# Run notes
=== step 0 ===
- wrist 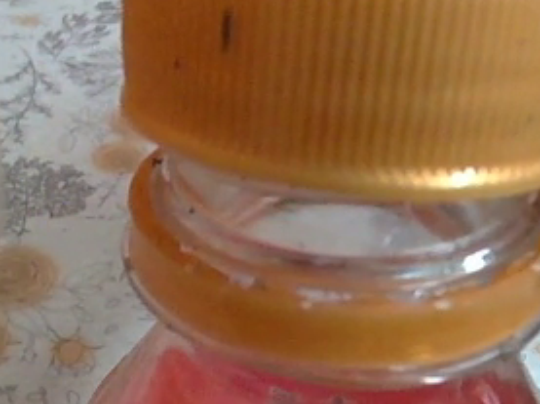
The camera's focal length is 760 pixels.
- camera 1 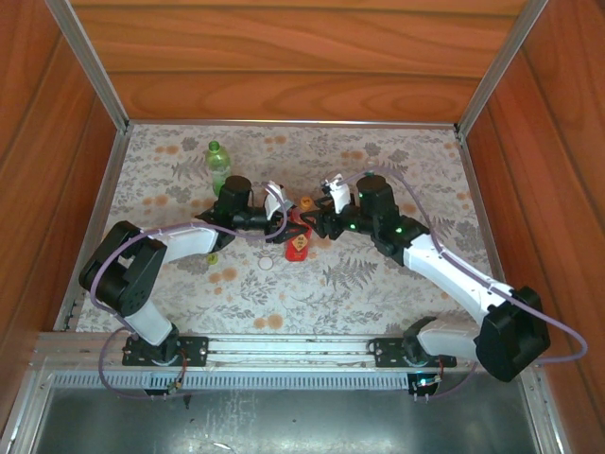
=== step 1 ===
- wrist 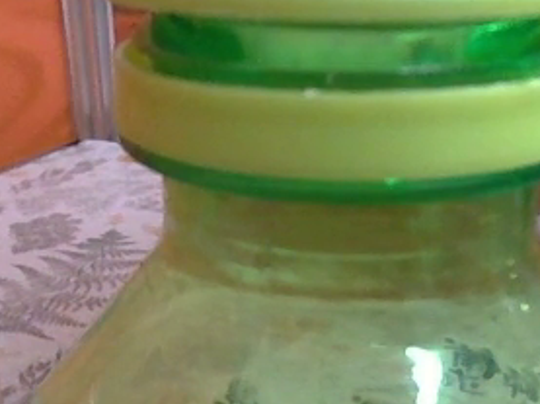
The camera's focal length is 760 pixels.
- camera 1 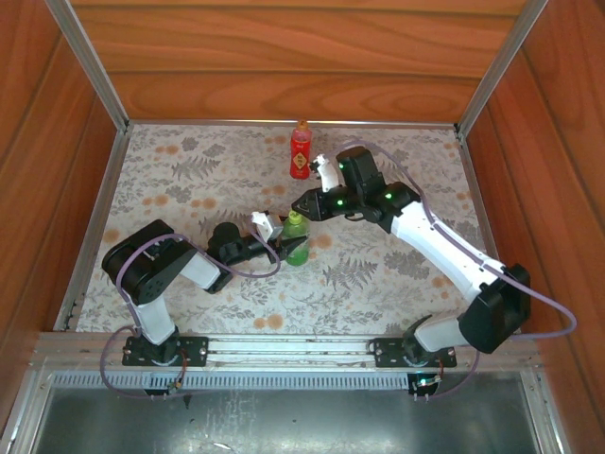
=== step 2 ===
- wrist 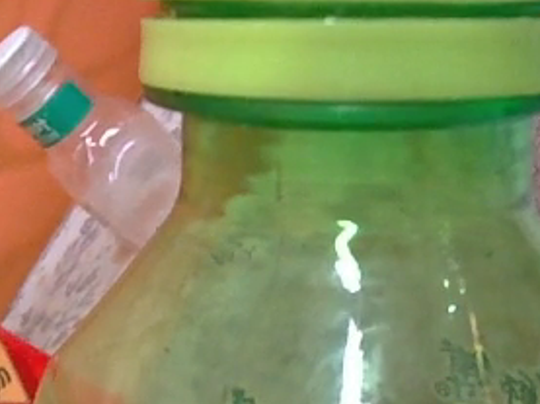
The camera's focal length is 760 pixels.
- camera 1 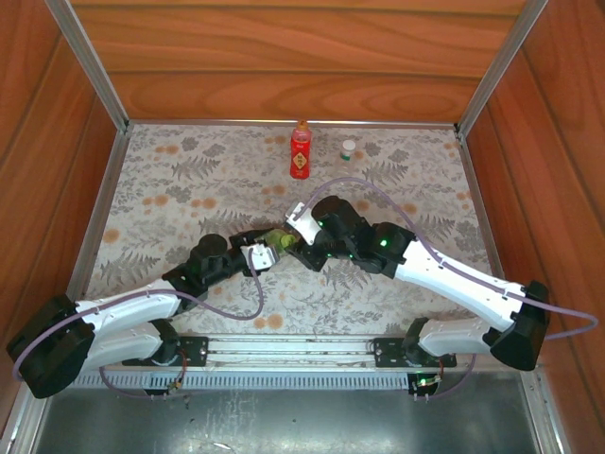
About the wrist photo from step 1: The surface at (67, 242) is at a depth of 0.541 m.
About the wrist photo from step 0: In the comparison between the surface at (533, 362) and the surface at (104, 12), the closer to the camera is the surface at (533, 362).
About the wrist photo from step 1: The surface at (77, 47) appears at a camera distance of 0.803 m.
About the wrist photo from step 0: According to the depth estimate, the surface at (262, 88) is 0.048 m from the camera.
